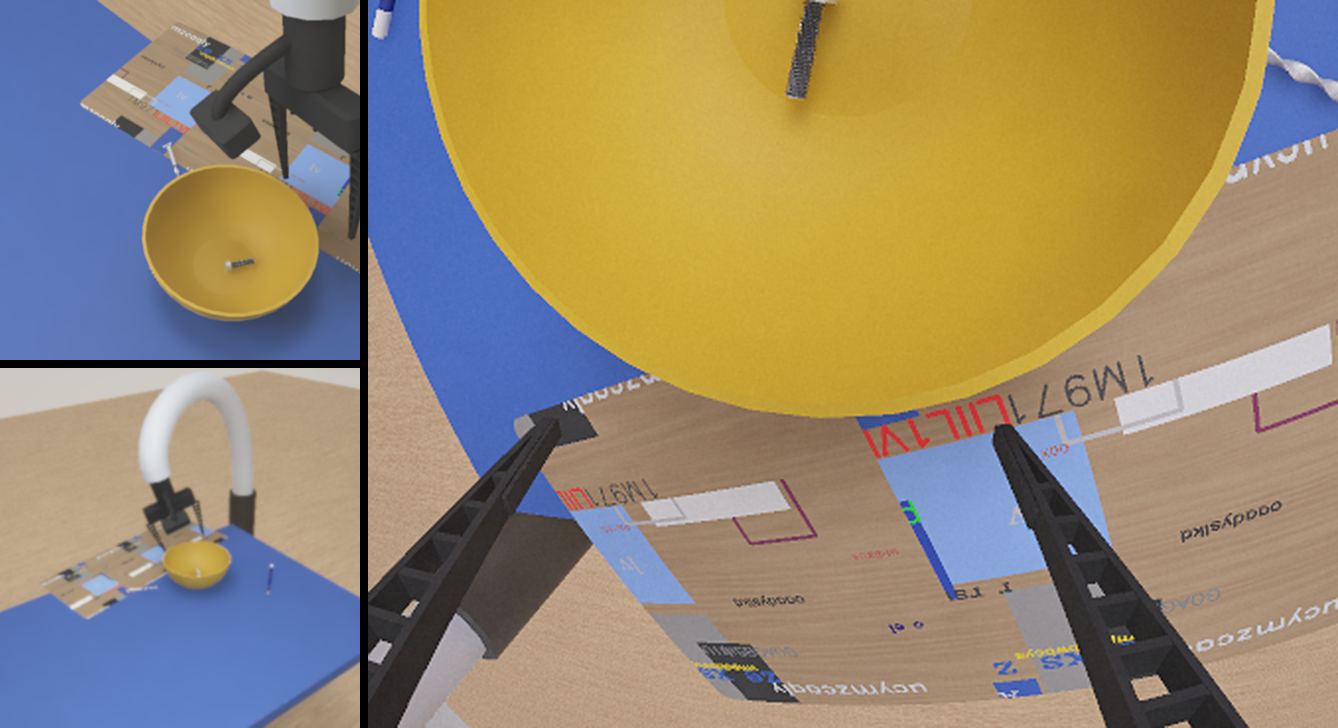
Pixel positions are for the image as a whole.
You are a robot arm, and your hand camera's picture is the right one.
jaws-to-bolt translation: Right by 0.8 cm, up by 8.9 cm, forward by 3.5 cm.
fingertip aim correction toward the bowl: Right by 4.1 cm, up by 7.6 cm.
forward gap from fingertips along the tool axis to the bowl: 3.3 cm.
